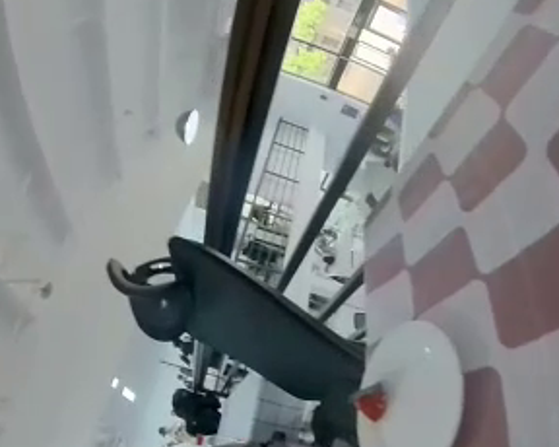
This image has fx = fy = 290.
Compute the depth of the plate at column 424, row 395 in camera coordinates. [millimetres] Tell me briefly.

Roughly 232 mm from the viewpoint.

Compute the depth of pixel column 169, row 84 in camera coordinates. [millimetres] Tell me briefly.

Roughly 5592 mm from the viewpoint.

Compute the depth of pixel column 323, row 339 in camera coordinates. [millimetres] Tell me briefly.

Roughly 514 mm from the viewpoint.

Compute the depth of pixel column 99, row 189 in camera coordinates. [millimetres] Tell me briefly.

Roughly 4800 mm from the viewpoint.

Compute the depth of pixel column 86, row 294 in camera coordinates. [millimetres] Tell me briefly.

Roughly 3880 mm from the viewpoint.

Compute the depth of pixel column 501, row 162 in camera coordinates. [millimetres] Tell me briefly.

Roughly 253 mm from the viewpoint.

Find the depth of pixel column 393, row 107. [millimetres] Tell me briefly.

Roughly 485 mm.

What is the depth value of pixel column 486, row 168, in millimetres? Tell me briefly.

273 mm, roughly.

